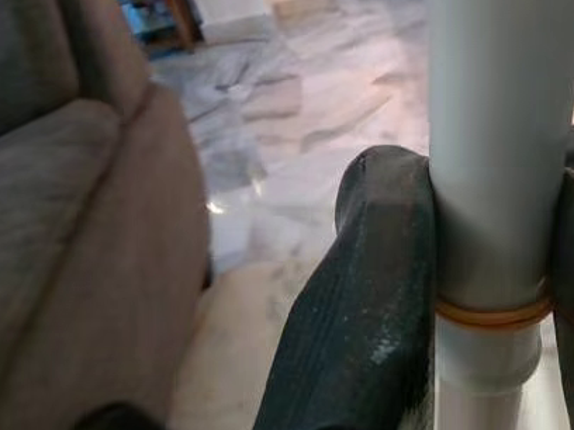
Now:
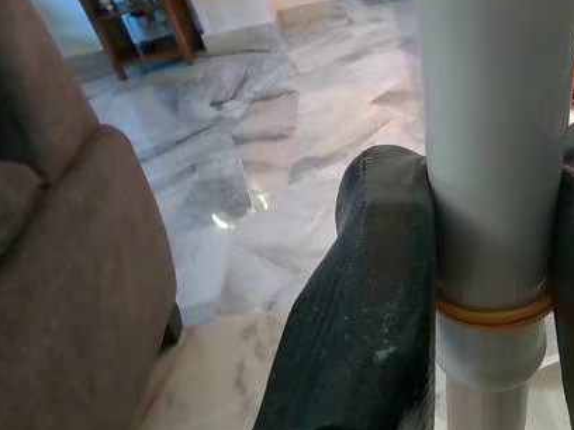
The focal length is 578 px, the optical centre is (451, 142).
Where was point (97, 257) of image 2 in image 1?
[161, 192]
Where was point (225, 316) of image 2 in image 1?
[254, 263]
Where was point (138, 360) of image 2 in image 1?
[191, 287]
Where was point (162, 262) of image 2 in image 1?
[203, 208]
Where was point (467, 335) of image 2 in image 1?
on the gripper
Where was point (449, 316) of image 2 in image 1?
on the gripper
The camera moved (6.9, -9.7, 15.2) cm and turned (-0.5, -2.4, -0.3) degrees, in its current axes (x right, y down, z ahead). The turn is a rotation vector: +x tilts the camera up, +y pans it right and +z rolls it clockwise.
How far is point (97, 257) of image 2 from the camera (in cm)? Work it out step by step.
Same point in image 1: (161, 192)
Lens distortion: small
With the camera's turn undone = (161, 192) rotated by (0.5, 2.4, 0.3) degrees = (191, 185)
Parallax in x = 191 - 97 = 94 px
Pixels from centre = 191 - 451 = -260 px
Depth = (focal length * move right - pixels from centre * move ahead) / parallax = (578 * 6.9 - (-260) * 15.2) / 94 = (3988.2 - (-3952)) / 94 = 7940.2 / 94 = 84.5 cm
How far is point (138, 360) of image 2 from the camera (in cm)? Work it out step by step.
Same point in image 1: (191, 287)
Lens distortion: small
With the camera's turn undone = (191, 287) rotated by (0.5, 2.4, 0.3) degrees = (219, 278)
Parallax in y = 278 - 360 = -82 px
Pixels from centre = 278 - 142 = 136 px
Depth = (focal length * move down - pixels from centre * move ahead) / parallax = (578 * (-9.7) - 136 * 15.2) / (-82) = (-5606.6 - 2067.2) / (-82) = -7673.8 / (-82) = 93.6 cm
